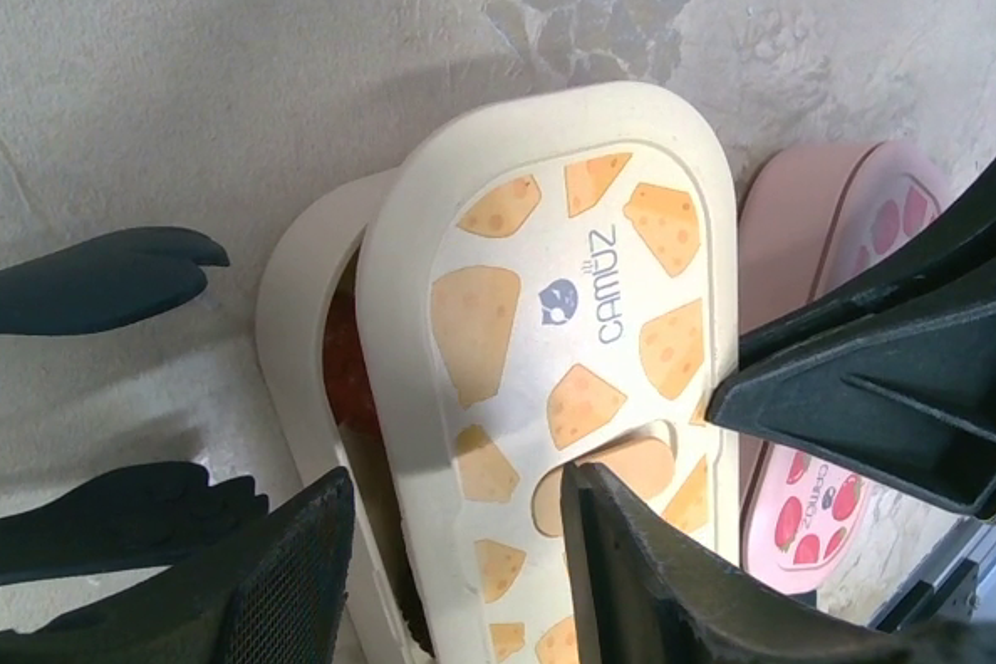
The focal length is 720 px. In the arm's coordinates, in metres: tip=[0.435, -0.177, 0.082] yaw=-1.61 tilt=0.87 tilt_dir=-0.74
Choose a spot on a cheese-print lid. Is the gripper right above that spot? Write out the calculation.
Cheese-print lid: at (544, 282)
Where the gripper would land: (451, 463)
Gap right in the image ≈ 0.022 m
Gap up in the image ≈ 0.038 m
Image right, in the arm's axes = (cos(yaw), sin(yaw)) = (cos(-1.61), sin(-1.61)) = (-0.039, -0.999)
Image up, in the arm's axes = (-sin(yaw), cos(yaw)) = (0.999, -0.039)
Move = gap right × image right + gap up × image up = 0.022 × (-0.039, -0.999) + 0.038 × (0.999, -0.039) = (0.037, -0.023) m
New position = tip + move = (0.435, -0.177) + (0.037, -0.023) = (0.472, -0.200) m
Length of the move = √(0.037² + (-0.023)²) = 0.044 m
Lined up (within 0.02 m)? 0.044 ≥ 0.02, so no
